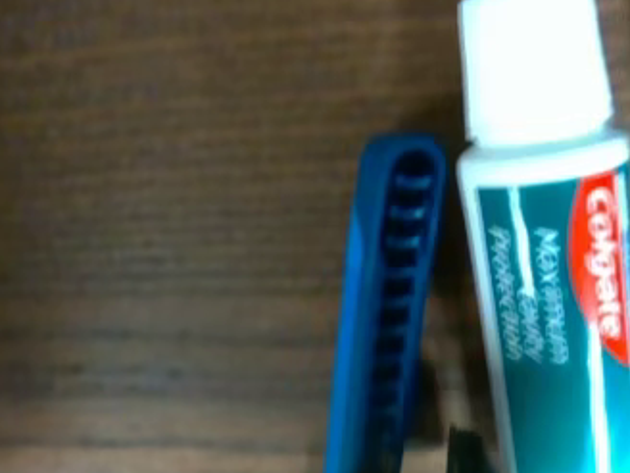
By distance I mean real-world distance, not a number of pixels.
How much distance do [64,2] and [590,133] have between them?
80 millimetres

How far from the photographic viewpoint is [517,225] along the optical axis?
74 mm

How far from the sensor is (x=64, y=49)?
102mm

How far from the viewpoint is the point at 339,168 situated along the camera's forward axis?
0.097m

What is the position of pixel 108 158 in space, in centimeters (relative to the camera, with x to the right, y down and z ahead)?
(-3.2, -1.2, 10.4)

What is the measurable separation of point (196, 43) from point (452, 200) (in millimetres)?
46

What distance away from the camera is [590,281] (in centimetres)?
7.3

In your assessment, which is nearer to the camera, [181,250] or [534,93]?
[534,93]

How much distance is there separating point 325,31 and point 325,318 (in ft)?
0.147

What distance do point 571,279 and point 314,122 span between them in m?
0.045

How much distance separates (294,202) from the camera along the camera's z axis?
0.327 ft

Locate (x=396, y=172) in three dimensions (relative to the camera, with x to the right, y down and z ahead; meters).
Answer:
(0.012, -0.009, 0.088)

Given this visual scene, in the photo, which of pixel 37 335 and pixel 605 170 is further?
pixel 37 335

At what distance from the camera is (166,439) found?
113 mm

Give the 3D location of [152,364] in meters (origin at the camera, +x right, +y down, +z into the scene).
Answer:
(-0.027, 0.022, 0.110)

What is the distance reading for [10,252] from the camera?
0.364 ft

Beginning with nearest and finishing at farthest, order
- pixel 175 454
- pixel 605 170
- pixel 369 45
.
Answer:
pixel 605 170, pixel 369 45, pixel 175 454

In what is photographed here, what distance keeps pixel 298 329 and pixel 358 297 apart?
1.7cm

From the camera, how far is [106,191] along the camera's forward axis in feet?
0.346

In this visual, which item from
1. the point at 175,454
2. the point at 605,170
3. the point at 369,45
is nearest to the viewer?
the point at 605,170

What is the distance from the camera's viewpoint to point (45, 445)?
117mm

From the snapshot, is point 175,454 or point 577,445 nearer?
point 577,445
